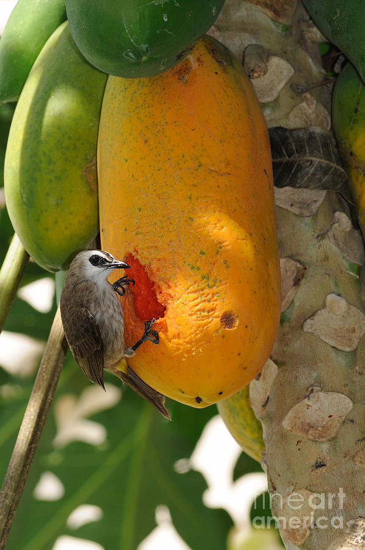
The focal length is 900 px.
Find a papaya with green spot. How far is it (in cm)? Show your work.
Position in the image: (192, 222)
Edges: (192, 47), (208, 402)
Apparent size = √((208 - 192)² + (402 - 47)²) = 355 px
Actual size ≈ 32.3 cm
Depth = focal length × actual size / apparent size = 900 × 32.3 / 355 = 81.9 cm
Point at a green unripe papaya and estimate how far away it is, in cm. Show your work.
Position in the image: (55, 155)
Edges: (48, 269), (65, 21)
Apparent size = √((65 - 48)² + (269 - 21)²) = 249 px
Actual size ≈ 26.3 cm
Depth = focal length × actual size / apparent size = 900 × 26.3 / 249 = 95.1 cm
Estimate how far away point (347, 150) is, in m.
0.932
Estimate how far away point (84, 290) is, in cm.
86.8
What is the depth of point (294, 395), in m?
0.858
